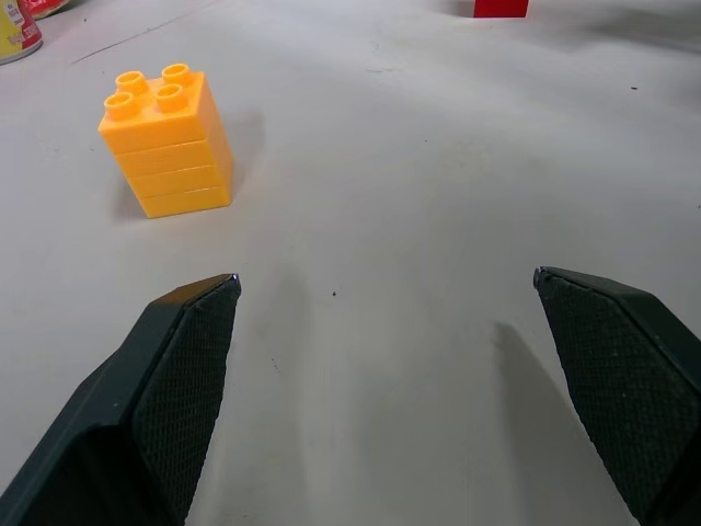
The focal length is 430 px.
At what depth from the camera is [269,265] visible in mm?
144

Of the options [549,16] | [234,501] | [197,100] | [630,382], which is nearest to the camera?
[630,382]

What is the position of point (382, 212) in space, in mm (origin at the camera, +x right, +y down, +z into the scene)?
(11, -19, 157)

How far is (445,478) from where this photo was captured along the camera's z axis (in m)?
0.095

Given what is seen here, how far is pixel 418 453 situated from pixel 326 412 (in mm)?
24

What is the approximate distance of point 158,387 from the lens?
0.061 m

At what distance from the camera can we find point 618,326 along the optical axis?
0.071 meters

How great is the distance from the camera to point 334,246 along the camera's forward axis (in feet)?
0.484

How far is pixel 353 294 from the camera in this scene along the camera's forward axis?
0.132 metres

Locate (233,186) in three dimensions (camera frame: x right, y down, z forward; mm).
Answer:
(-47, -31, 174)

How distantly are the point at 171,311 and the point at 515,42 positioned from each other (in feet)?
0.830

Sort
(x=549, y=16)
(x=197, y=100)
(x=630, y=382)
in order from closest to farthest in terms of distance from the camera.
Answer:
(x=630, y=382)
(x=197, y=100)
(x=549, y=16)

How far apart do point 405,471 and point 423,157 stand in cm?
12.3

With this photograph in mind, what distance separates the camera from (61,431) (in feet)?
0.180

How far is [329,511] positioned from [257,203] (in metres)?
0.111

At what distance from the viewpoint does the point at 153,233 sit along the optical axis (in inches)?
6.26

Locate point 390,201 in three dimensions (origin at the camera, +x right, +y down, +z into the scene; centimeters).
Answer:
(1.5, -2.3, 16.1)

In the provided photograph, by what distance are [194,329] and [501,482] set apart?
0.236 feet

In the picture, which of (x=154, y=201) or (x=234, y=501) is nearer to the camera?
(x=234, y=501)

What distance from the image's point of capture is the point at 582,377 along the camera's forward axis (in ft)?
0.267

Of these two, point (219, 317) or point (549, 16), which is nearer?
point (219, 317)

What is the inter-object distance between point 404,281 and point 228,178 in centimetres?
8.2

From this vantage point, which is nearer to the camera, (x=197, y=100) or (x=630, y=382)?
(x=630, y=382)
